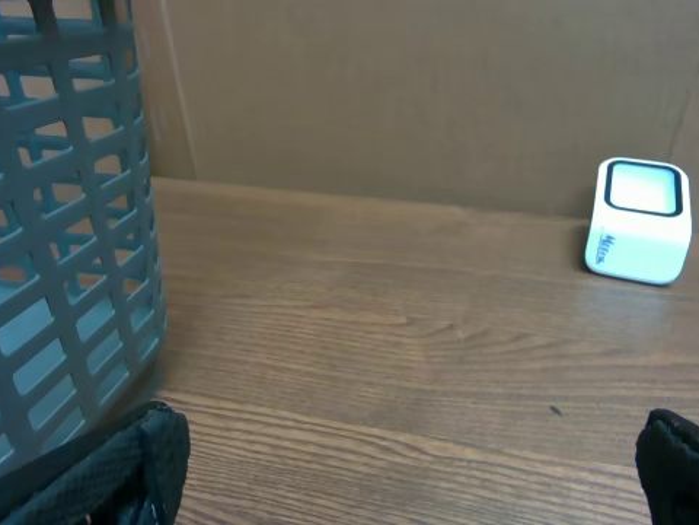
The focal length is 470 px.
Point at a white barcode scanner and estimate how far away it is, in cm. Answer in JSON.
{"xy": [640, 220], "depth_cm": 44.4}
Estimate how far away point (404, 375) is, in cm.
34.7
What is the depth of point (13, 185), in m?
0.182
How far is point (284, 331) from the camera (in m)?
0.387
